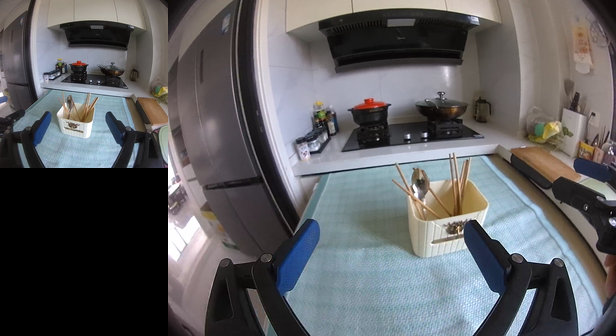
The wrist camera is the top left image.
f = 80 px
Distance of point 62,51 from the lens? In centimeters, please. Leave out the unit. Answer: 125.9
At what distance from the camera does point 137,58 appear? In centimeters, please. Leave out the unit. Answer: 97.2
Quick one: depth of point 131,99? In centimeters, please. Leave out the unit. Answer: 68.0
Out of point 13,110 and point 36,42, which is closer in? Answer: point 36,42
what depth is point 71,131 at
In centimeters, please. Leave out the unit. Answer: 33.0
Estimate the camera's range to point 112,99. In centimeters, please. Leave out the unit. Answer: 67.4
